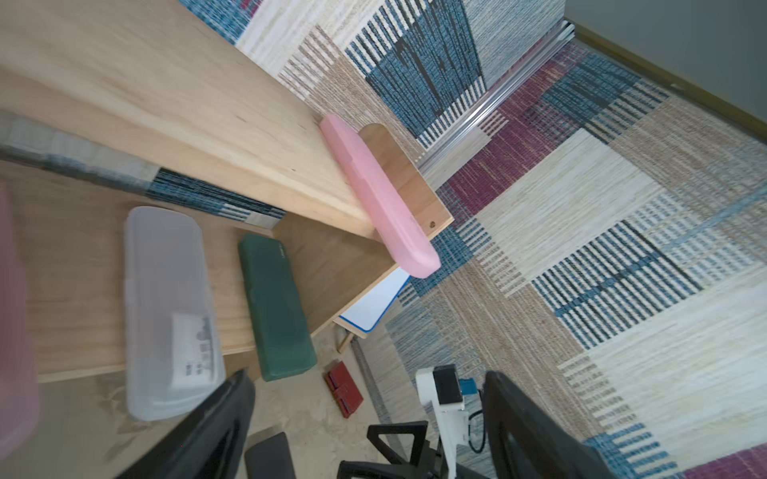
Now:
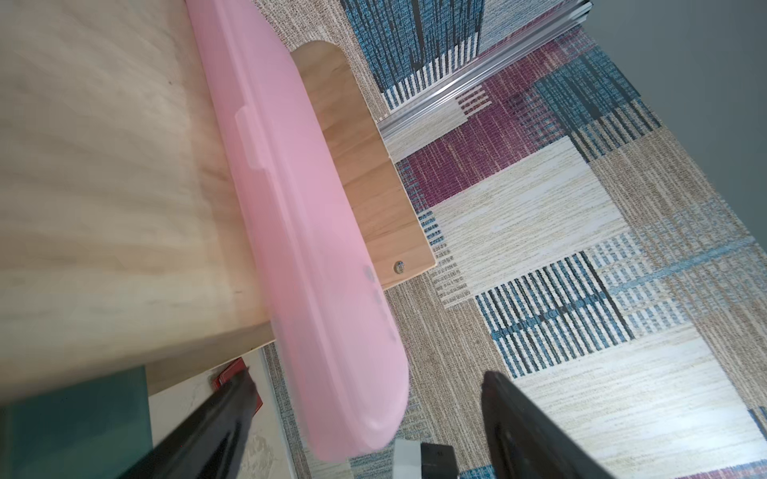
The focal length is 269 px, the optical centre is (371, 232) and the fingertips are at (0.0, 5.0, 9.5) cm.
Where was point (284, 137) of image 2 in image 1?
[367, 168]
